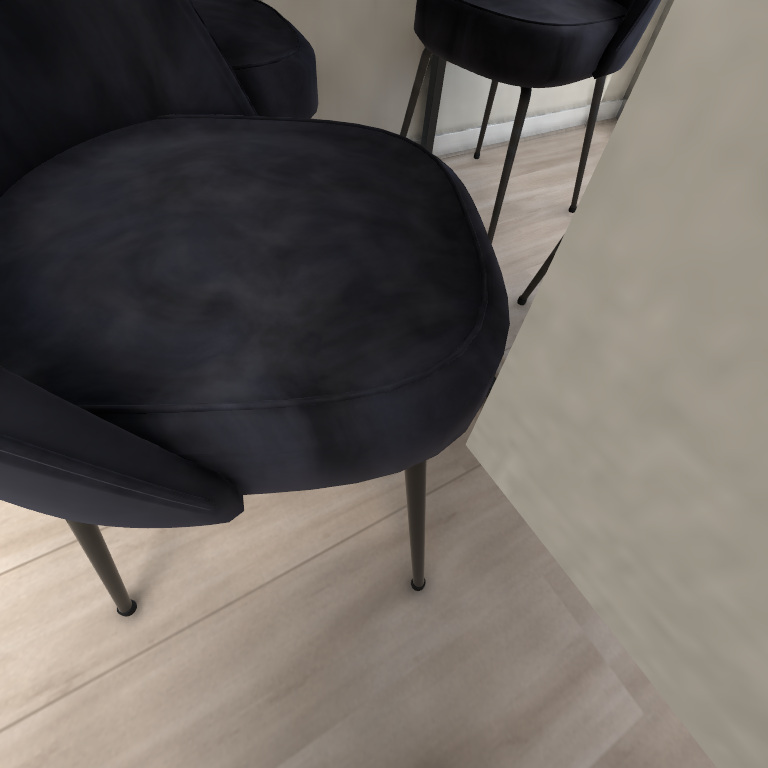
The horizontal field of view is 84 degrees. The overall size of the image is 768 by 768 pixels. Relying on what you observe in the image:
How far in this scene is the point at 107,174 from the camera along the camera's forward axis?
0.36m

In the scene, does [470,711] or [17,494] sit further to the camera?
[470,711]

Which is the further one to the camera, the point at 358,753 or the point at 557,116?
the point at 557,116

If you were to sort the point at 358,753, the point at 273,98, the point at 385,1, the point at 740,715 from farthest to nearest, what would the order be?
the point at 385,1, the point at 273,98, the point at 358,753, the point at 740,715

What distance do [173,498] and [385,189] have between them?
0.30m

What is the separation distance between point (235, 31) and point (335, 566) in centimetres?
78.3

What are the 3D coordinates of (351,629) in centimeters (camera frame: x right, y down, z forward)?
(-4.5, 33.8, 58.3)

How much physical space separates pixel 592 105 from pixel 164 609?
4.495 ft

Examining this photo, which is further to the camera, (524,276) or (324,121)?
(524,276)

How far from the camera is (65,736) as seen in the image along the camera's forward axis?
49.7 centimetres

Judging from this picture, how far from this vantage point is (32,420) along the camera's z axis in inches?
6.33

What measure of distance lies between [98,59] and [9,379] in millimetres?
384

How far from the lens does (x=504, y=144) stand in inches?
59.96

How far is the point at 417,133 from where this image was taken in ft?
4.40

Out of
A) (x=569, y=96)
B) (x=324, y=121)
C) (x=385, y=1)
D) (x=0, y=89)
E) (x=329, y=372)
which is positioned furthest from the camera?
(x=569, y=96)

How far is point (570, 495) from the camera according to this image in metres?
0.05

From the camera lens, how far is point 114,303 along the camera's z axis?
10.58 inches

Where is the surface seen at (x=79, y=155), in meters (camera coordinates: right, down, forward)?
(-0.279, -0.210, 0.388)

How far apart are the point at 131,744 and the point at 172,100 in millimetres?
721

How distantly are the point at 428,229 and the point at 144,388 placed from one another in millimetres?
247

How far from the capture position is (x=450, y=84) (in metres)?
1.28

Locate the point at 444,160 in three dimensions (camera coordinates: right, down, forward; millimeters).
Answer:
(203, -749, 1418)

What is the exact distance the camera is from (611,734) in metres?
0.53
